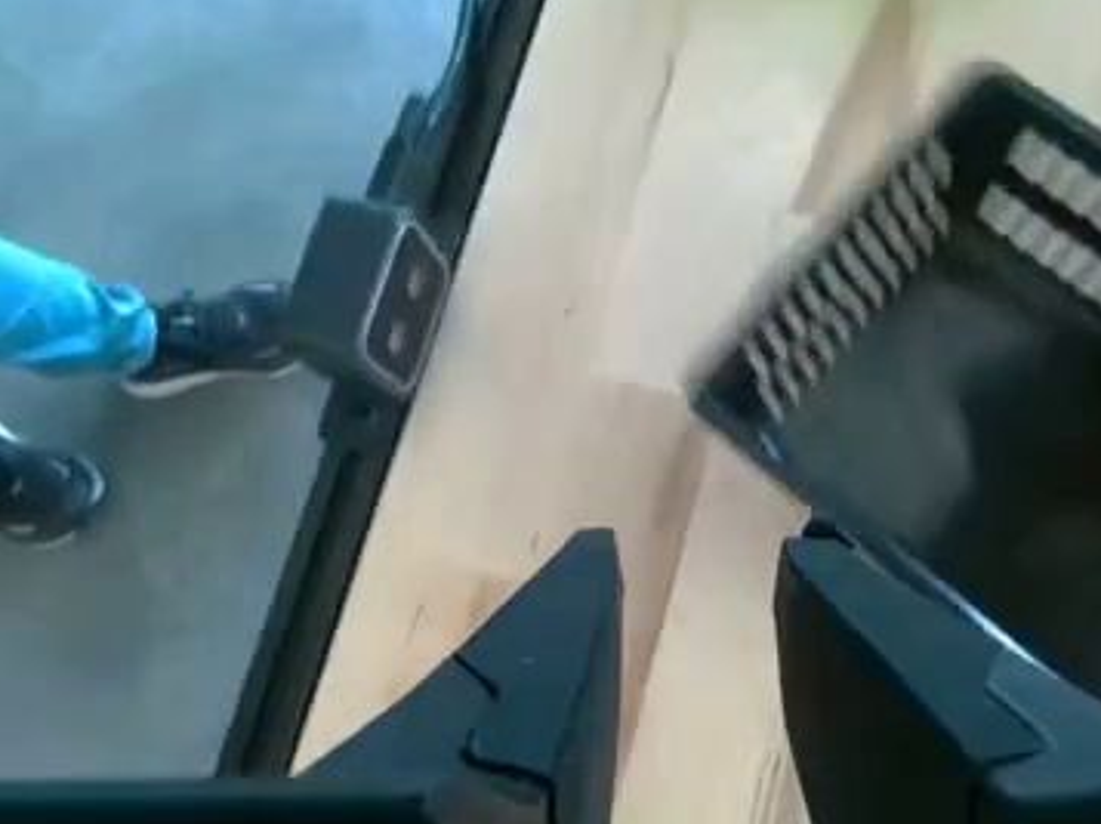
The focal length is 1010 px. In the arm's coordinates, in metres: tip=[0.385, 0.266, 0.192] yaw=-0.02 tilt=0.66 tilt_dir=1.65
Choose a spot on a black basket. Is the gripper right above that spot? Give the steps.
Black basket: at (942, 381)
Spot straight below the gripper: (698, 657)
Error right in the picture: about 0.076 m
Error up in the picture: about 0.084 m
Picture right, in the arm's axes = (cos(yaw), sin(yaw)) = (cos(-0.02), sin(-0.02)) = (1.000, -0.020)
Picture up, in the arm's axes = (-sin(yaw), cos(yaw)) = (0.020, 1.000)
Move = error right * picture right + error up * picture up = 0.076 * (1.000, -0.020) + 0.084 * (0.020, 1.000) = (0.078, 0.082) m
Target = tip + move = (0.385, 0.266) + (0.078, 0.082) = (0.463, 0.348) m
Distance to move = sqrt(0.078^2 + 0.082^2) = 0.113 m
Lined up (within 0.02 m)? 0.113 >= 0.02, so no
